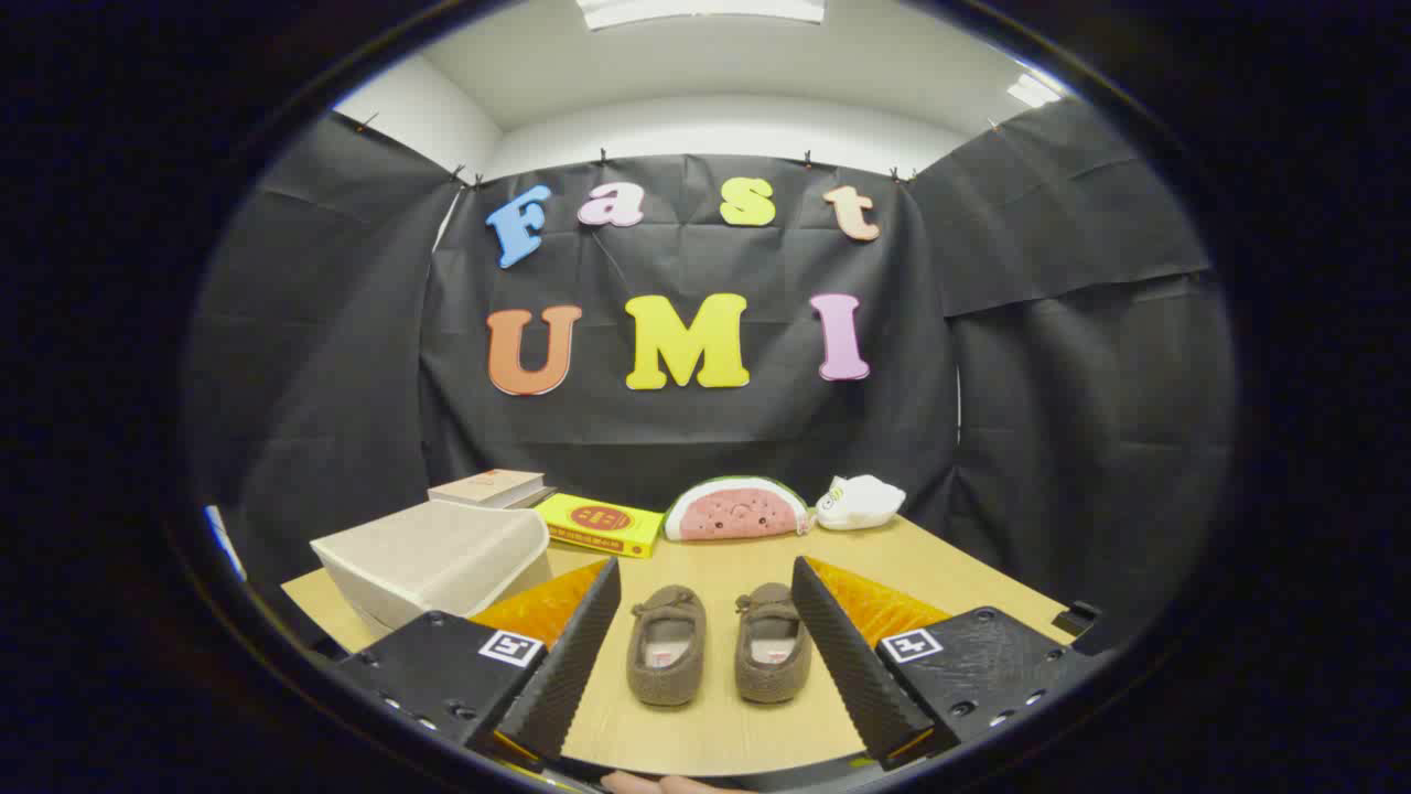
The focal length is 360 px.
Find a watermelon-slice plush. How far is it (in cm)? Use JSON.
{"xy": [738, 511], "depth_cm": 68.3}
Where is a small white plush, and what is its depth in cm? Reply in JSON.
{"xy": [861, 501], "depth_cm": 68.0}
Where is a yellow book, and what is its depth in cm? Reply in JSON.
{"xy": [599, 526], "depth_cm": 63.6}
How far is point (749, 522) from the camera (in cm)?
68.1
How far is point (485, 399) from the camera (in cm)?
96.8
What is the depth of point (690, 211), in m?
1.064
